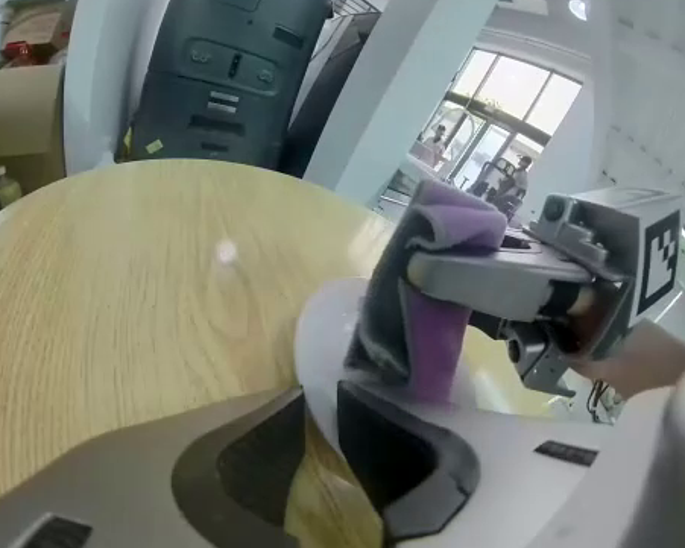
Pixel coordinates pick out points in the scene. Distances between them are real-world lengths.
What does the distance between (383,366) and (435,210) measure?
4.07 inches

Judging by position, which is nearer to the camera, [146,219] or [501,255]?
[501,255]

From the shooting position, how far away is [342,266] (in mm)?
223

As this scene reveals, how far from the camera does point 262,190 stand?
10.21 inches

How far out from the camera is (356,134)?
2.077 feet

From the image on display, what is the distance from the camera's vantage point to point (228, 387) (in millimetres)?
100

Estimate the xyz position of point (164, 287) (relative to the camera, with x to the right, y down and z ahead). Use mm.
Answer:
(-108, 9, 116)

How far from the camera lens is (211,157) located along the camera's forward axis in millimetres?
723

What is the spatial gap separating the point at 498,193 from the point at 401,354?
3.42m

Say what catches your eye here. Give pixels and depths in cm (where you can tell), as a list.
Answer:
- tall dark machine (231, 49)
- plate (319, 336)
- cloth (435, 345): 13.7 cm

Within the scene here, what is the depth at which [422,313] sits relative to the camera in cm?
13.3

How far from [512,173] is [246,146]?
3322 millimetres

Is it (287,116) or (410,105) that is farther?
(287,116)

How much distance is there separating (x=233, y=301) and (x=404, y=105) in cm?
73.5

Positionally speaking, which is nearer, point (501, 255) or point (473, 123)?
point (501, 255)

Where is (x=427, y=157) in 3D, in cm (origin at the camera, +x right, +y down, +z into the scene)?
(114.5, -154.4, 275.3)

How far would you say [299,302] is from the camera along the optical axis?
0.16m

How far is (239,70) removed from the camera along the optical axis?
55.1 cm
